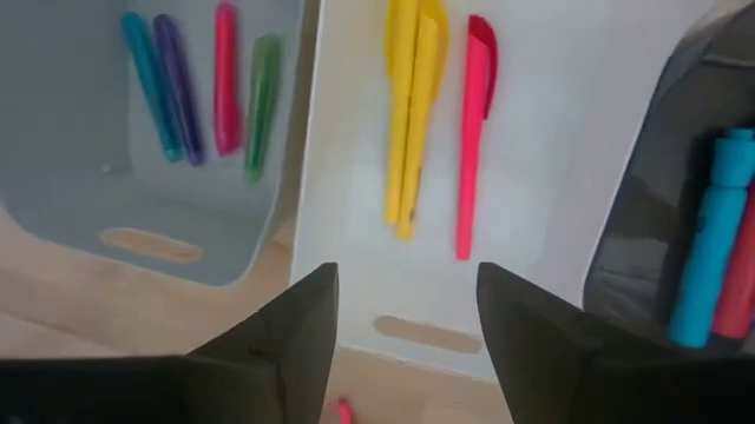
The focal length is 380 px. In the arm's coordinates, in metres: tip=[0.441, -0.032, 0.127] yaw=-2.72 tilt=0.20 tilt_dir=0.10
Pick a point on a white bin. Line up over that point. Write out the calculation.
White bin: pixel (585, 47)
Spot straight below the gripper: (432, 182)
Error right in the picture ≈ 0.078 m
Error up in the picture ≈ 0.077 m
Picture right, in the arm's axes = (cos(yaw), sin(yaw)) = (cos(-2.72), sin(-2.72)) = (-0.912, -0.409)
Picture up, in the arm's axes = (-sin(yaw), cos(yaw)) = (0.409, -0.912)
Move = error right * picture right + error up * picture up = 0.078 * (-0.912, -0.409) + 0.077 * (0.409, -0.912) = (-0.040, -0.102) m
Target = tip + move = (0.441, -0.032) + (-0.040, -0.102) = (0.401, -0.134) m
Length of the move = sqrt((-0.040)^2 + (-0.102)^2) = 0.110 m
Lined up before the move (within 0.02 m)? 0.110 >= 0.02, so no
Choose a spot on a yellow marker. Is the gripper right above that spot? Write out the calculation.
Yellow marker: pixel (433, 22)
Spot straight below the gripper: (432, 182)
Error right in the picture ≈ -0.003 m
Error up in the picture ≈ 0.089 m
Picture right, in the arm's axes = (cos(yaw), sin(yaw)) = (cos(-2.72), sin(-2.72)) = (-0.912, -0.409)
Picture up, in the arm's axes = (-sin(yaw), cos(yaw)) = (0.409, -0.912)
Move = error right * picture right + error up * picture up = -0.003 * (-0.912, -0.409) + 0.089 * (0.409, -0.912) = (0.039, -0.080) m
Target = tip + move = (0.441, -0.032) + (0.039, -0.080) = (0.480, -0.112) m
Length of the move = sqrt(0.039^2 + (-0.080)^2) = 0.089 m
Lined up (within 0.02 m)? 0.089 >= 0.02, so no
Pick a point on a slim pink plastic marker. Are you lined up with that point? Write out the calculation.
Slim pink plastic marker: pixel (480, 77)
Spot straight below the gripper: (432, 182)
Error right in the picture ≈ 0.023 m
Error up in the picture ≈ 0.062 m
Picture right, in the arm's axes = (cos(yaw), sin(yaw)) = (cos(-2.72), sin(-2.72)) = (-0.912, -0.409)
Picture up, in the arm's axes = (-sin(yaw), cos(yaw)) = (0.409, -0.912)
Move = error right * picture right + error up * picture up = 0.023 * (-0.912, -0.409) + 0.062 * (0.409, -0.912) = (0.004, -0.066) m
Target = tip + move = (0.441, -0.032) + (0.004, -0.066) = (0.445, -0.098) m
Length of the move = sqrt(0.004^2 + (-0.066)^2) = 0.066 m
Lined up (within 0.02 m)? 0.066 >= 0.02, so no
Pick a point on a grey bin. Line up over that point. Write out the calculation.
Grey bin: pixel (90, 181)
Spot straight below the gripper: (432, 182)
Error right in the picture ≈ -0.215 m
Error up in the picture ≈ 0.000 m
Picture right, in the arm's axes = (cos(yaw), sin(yaw)) = (cos(-2.72), sin(-2.72)) = (-0.912, -0.409)
Picture up, in the arm's axes = (-sin(yaw), cos(yaw)) = (0.409, -0.912)
Move = error right * picture right + error up * picture up = -0.215 * (-0.912, -0.409) + 0.000 * (0.409, -0.912) = (0.196, 0.088) m
Target = tip + move = (0.441, -0.032) + (0.196, 0.088) = (0.637, 0.056) m
Length of the move = sqrt(0.196^2 + 0.088^2) = 0.215 m
Lined up before the move (within 0.02 m)? 0.215 >= 0.02, so no
